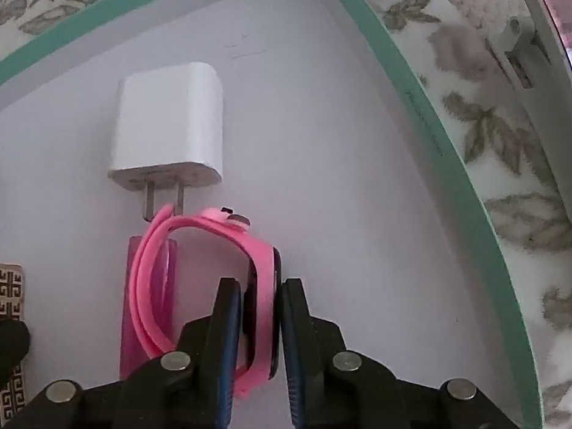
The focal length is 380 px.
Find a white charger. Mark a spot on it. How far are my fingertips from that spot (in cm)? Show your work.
Where the fingertips would meet: pixel (258, 294), depth: about 12.9 cm
White charger: pixel (169, 111), depth: about 13.1 cm
Forward = object depth - fingertip depth = 13.1 - 12.9 = 0.2 cm
Right of the fingertips: about -3.2 cm
Down from the fingertips: about -6.5 cm
Total distance = sqrt(forward^2 + right^2 + down^2) = sqrt(0.2^2 + (-3.2)^2 + (-6.5)^2) = 7.2 cm
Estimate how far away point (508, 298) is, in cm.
9.5
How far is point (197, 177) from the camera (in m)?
0.136
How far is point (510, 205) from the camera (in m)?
0.127
